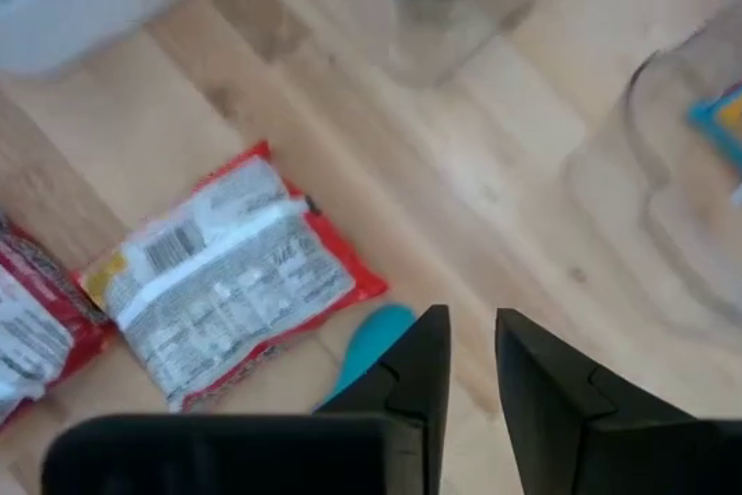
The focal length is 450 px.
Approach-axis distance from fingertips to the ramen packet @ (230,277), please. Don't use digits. Four inches.
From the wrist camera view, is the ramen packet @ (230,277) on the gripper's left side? Yes.
